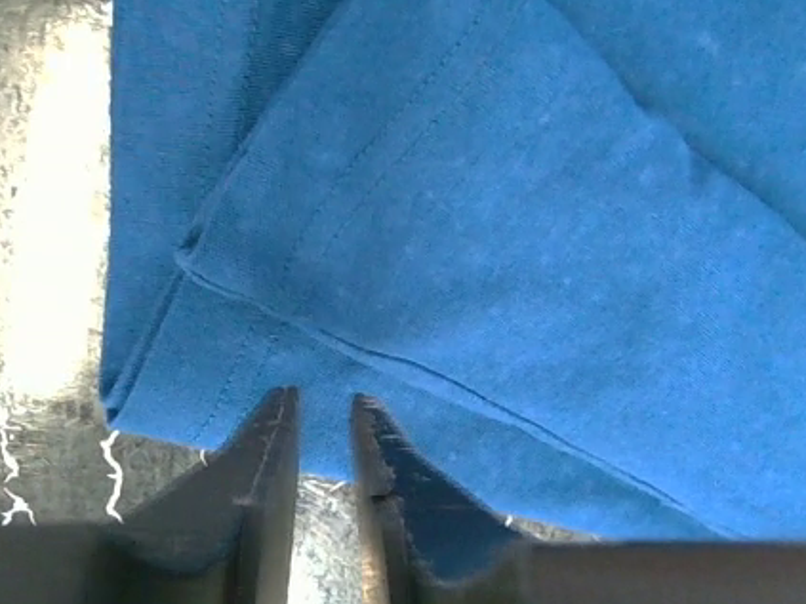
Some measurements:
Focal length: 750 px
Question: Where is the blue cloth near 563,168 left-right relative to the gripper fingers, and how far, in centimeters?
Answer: right 4.7cm

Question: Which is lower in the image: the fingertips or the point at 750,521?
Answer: the point at 750,521

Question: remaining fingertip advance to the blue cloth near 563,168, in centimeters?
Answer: 3.6cm

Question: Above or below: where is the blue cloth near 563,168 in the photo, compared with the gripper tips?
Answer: above

